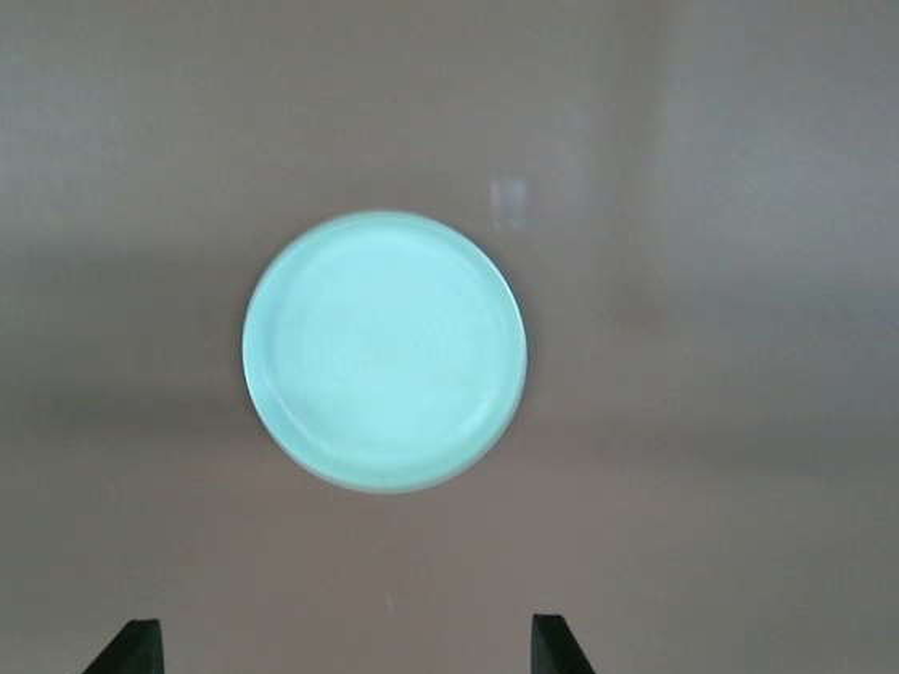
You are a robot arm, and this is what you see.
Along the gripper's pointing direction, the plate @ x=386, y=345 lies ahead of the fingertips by 10.5 in.
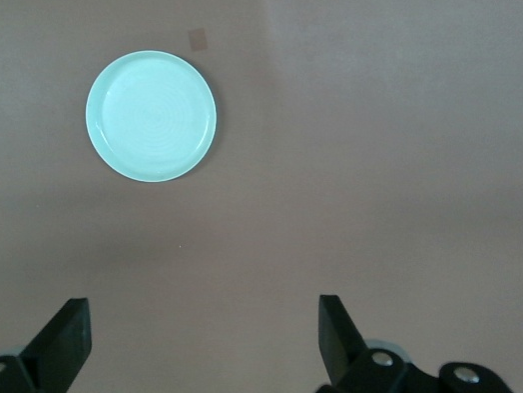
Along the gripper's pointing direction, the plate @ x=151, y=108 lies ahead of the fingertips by 15.9 in.
